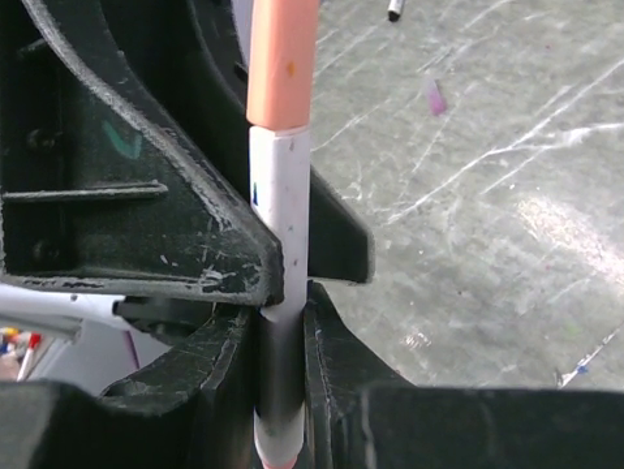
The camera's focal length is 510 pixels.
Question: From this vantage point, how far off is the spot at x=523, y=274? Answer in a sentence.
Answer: As far as I can tell, the spot at x=523, y=274 is 0.379 m from the camera.

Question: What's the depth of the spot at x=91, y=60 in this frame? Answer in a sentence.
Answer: From the viewpoint of this photo, the spot at x=91, y=60 is 0.120 m away.

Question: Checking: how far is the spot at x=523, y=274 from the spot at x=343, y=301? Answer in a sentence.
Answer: The Euclidean distance from the spot at x=523, y=274 to the spot at x=343, y=301 measures 0.160 m.

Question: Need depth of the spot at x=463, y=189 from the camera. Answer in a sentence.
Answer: The distance from the camera to the spot at x=463, y=189 is 0.435 m.

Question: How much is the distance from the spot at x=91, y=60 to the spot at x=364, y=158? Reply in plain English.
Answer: Straight-line distance, the spot at x=91, y=60 to the spot at x=364, y=158: 0.411 m.

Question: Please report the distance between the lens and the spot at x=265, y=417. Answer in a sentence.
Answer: Along the camera's viewing axis, the spot at x=265, y=417 is 0.119 m out.

